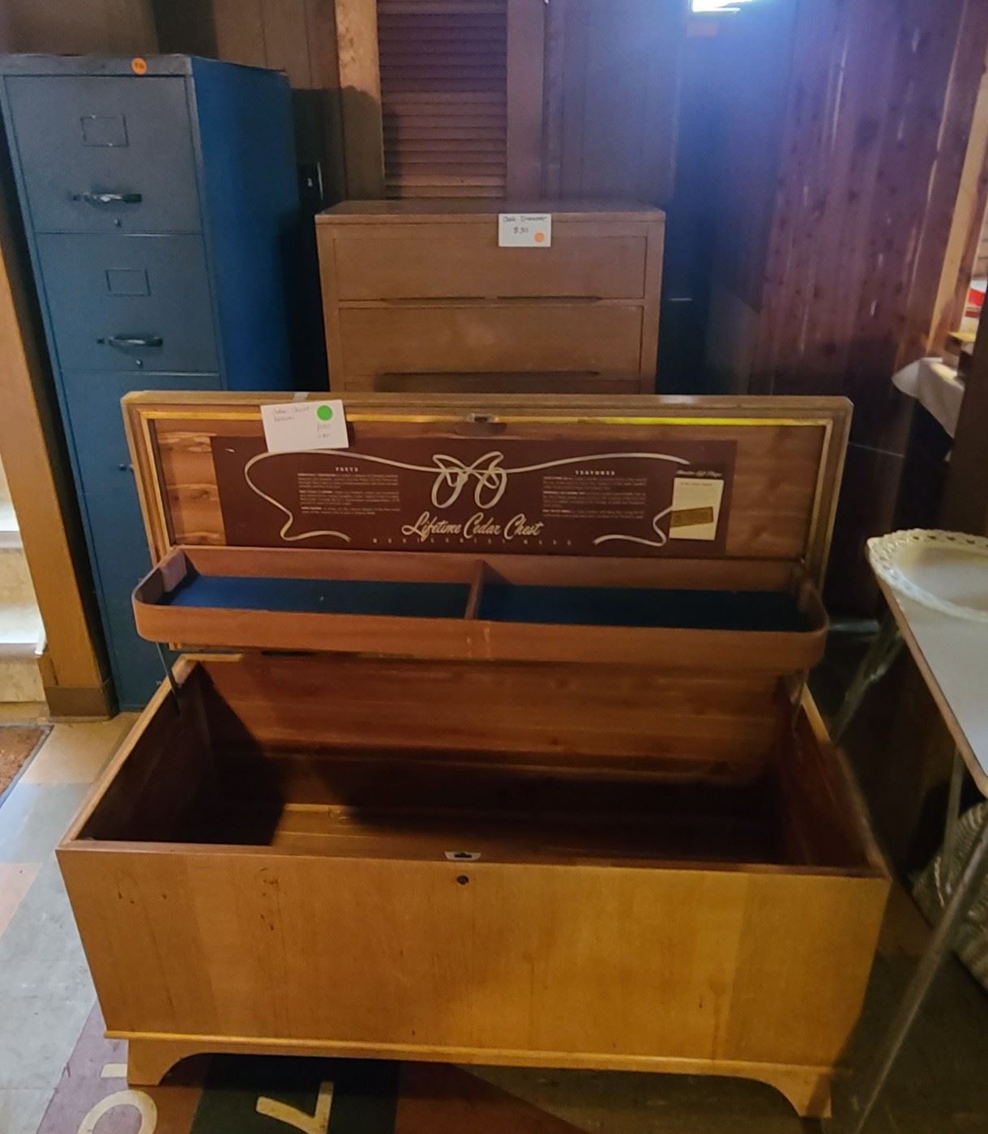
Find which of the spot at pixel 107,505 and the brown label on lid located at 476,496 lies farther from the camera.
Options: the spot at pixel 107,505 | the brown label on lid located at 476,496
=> the spot at pixel 107,505
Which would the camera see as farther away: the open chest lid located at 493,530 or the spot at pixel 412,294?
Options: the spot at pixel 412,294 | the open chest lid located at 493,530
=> the spot at pixel 412,294
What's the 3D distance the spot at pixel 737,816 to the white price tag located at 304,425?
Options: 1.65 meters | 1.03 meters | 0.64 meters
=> 1.03 meters
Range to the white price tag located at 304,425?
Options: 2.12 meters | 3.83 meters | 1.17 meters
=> 2.12 meters
